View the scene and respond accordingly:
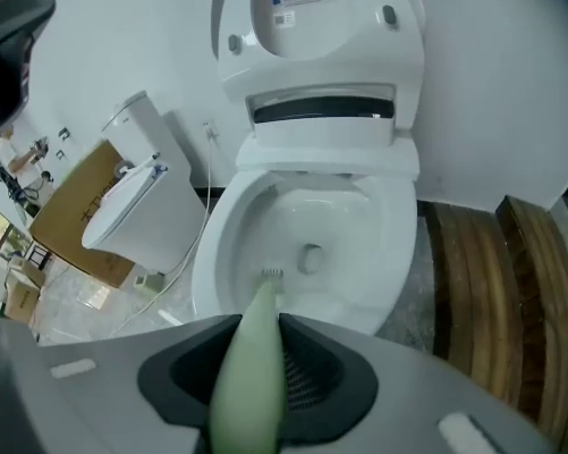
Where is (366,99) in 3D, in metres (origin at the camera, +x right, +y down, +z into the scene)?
(0.166, -0.245, 0.275)

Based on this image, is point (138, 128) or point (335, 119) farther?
point (138, 128)

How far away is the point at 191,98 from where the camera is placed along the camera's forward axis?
21.06 inches

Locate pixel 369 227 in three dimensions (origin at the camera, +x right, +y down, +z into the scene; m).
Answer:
(0.196, 0.001, 0.378)

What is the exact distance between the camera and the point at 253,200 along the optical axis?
40.9 cm

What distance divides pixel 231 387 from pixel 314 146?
1.276 feet

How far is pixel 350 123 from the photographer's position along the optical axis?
0.29 m

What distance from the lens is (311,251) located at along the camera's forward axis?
509mm

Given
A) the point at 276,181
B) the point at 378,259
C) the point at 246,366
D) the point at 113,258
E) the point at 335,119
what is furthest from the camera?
the point at 113,258

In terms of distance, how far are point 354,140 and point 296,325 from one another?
1.128ft

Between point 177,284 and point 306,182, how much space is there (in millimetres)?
746

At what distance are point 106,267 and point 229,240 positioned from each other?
98.9cm

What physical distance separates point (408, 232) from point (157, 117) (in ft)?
2.89

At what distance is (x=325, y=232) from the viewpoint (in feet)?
1.56

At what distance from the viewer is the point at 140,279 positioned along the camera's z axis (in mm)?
631

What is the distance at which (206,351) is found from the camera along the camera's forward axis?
0.213 feet

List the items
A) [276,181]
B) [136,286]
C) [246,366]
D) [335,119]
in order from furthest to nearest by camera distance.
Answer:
[136,286], [276,181], [335,119], [246,366]

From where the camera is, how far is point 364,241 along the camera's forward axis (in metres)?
0.38

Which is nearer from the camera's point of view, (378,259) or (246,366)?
(246,366)

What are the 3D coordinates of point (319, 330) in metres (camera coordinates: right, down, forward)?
(0.020, 0.054, 0.082)

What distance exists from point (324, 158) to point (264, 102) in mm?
194

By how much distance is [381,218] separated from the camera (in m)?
0.28

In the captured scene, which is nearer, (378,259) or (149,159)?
(378,259)
